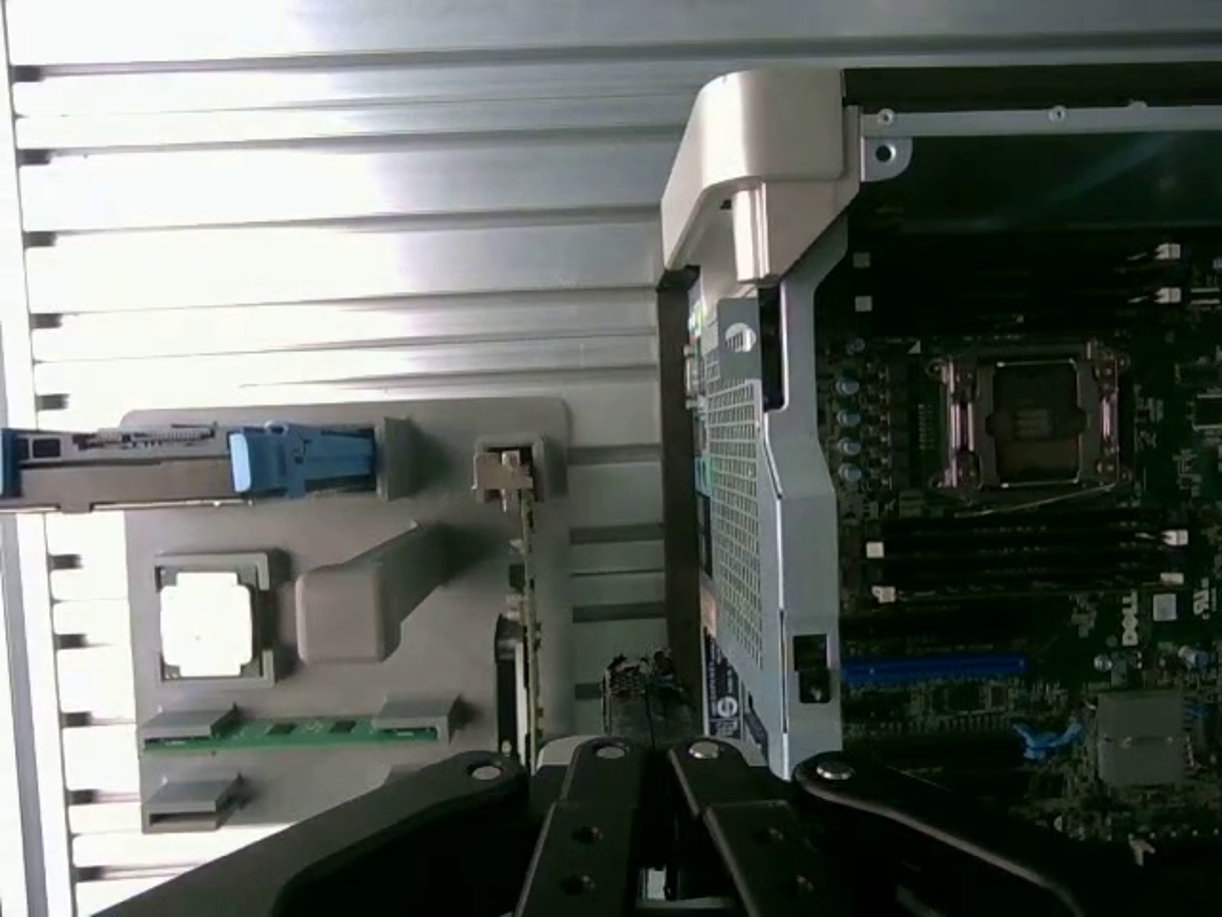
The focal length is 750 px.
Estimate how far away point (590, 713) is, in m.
0.381
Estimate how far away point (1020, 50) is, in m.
0.371
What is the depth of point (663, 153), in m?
0.371
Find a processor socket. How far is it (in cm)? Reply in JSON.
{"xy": [1033, 415], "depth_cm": 36.1}
